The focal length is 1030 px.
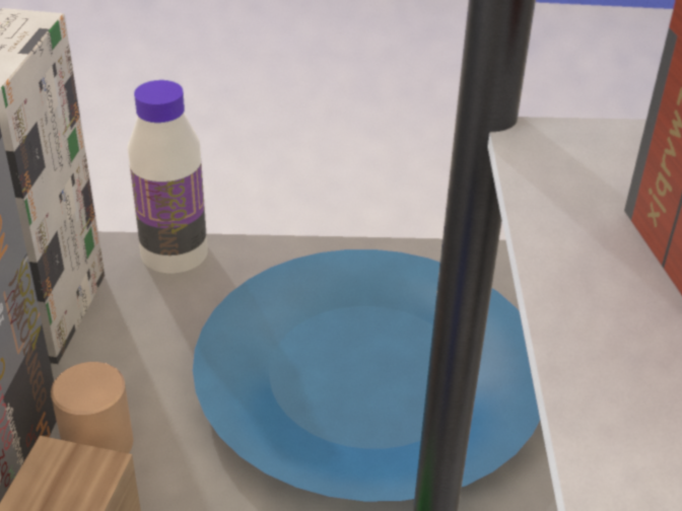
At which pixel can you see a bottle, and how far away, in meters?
[166, 179], 0.640 meters

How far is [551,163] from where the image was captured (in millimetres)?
311

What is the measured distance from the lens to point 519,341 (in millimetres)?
624

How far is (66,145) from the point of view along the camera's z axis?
23.20 inches

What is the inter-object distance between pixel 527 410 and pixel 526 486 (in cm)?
4.4

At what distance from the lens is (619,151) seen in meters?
0.317

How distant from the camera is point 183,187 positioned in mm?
648

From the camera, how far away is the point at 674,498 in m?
0.215

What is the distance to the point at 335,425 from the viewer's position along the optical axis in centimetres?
58.1

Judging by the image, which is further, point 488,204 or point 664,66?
point 488,204

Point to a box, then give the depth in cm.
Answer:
[39,155], 55.3 cm

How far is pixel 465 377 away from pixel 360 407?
206mm

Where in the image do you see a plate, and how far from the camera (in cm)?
(351,374), 61.2 cm

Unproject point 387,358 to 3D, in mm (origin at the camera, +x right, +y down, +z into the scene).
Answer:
(28, 62, 624)

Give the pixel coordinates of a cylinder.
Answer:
(92,407)

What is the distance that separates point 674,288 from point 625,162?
0.058 metres

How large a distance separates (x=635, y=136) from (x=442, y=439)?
0.152m

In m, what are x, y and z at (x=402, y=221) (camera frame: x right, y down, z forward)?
(0.131, -0.073, 2.220)

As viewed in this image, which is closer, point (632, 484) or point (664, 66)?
point (632, 484)

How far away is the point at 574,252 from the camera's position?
0.912 ft
